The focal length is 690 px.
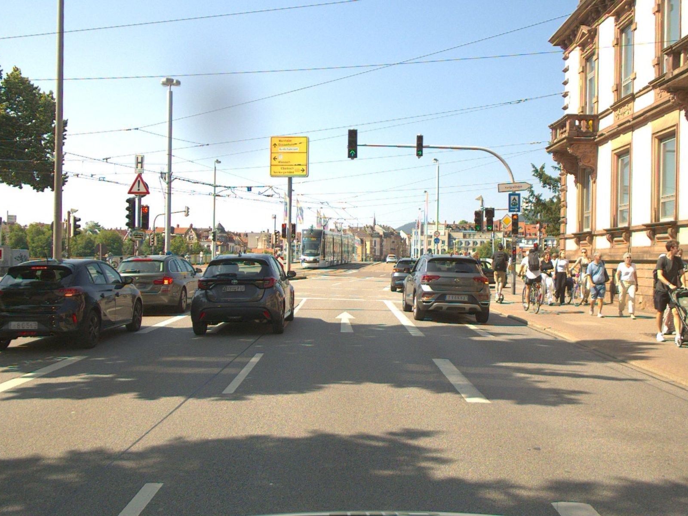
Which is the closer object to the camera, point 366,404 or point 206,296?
point 366,404

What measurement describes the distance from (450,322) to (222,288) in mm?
5889

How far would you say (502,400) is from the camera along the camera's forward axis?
7463 mm

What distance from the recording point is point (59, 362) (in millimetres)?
10109

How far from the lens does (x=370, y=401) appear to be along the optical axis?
7262 millimetres

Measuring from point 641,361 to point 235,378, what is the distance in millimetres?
6226

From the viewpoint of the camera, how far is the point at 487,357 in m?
10.7

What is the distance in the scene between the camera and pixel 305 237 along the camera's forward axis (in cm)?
6600

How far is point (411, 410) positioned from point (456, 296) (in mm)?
9265

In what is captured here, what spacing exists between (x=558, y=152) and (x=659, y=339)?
14.7 m

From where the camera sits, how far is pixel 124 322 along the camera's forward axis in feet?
43.6

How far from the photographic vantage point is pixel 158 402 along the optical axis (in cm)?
732

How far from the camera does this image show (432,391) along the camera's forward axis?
7.89 meters

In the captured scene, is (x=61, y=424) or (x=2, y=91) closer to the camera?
(x=61, y=424)

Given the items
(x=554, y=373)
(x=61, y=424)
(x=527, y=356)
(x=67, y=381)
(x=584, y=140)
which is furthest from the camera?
(x=584, y=140)

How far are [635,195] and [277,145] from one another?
2442 centimetres

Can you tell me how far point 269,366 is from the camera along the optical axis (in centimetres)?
955

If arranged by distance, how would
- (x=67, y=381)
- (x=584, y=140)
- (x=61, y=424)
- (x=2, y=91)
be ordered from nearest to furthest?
(x=61, y=424), (x=67, y=381), (x=584, y=140), (x=2, y=91)

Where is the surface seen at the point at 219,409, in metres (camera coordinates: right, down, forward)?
(-1.23, 1.42, 6.83)

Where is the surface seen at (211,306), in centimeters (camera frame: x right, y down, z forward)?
(-237, 82, 1242)

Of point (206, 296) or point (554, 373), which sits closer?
point (554, 373)

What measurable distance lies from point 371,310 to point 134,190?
10.9 metres

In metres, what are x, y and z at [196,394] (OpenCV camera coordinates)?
(-1.63, 1.43, 7.67)
